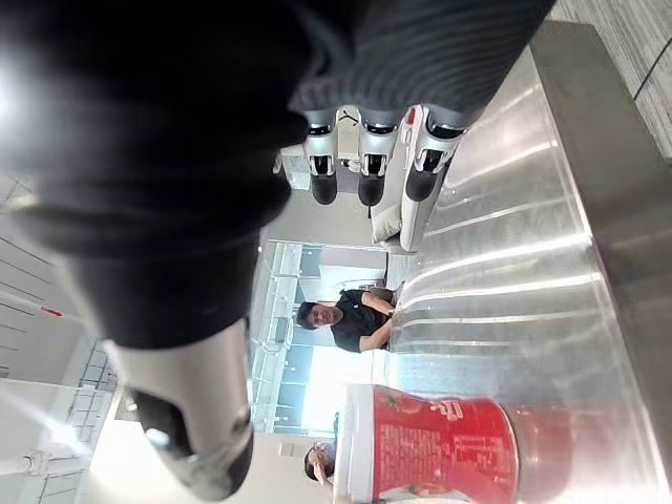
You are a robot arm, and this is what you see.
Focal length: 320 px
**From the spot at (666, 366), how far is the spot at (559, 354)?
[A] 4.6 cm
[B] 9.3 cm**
A

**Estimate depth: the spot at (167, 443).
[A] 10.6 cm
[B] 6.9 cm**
B

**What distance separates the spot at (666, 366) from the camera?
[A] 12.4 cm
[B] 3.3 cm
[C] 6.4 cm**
A

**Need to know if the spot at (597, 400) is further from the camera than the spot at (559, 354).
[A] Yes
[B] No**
B

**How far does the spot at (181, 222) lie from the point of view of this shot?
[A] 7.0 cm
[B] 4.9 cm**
B

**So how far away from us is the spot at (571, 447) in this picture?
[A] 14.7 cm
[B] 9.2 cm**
A

